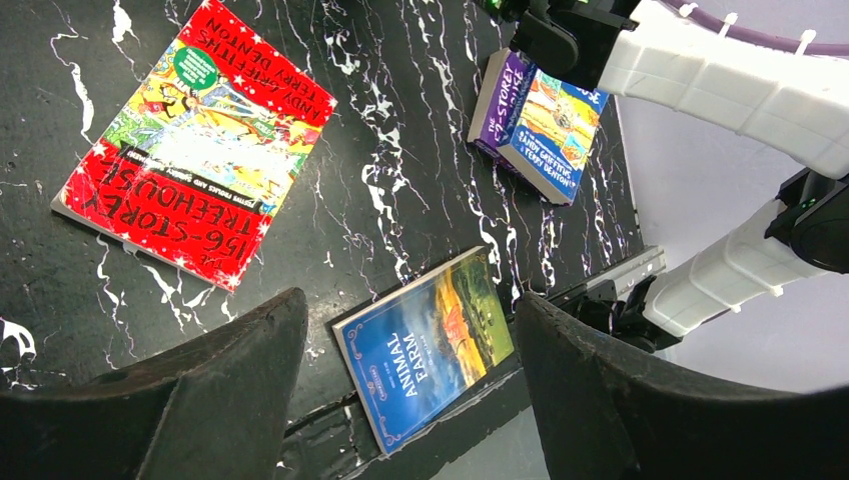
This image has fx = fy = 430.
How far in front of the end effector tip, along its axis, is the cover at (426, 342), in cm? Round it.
13 centimetres.
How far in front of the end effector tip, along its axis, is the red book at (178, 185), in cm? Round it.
15 centimetres.
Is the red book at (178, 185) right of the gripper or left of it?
Left.
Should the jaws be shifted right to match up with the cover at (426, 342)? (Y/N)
Y.
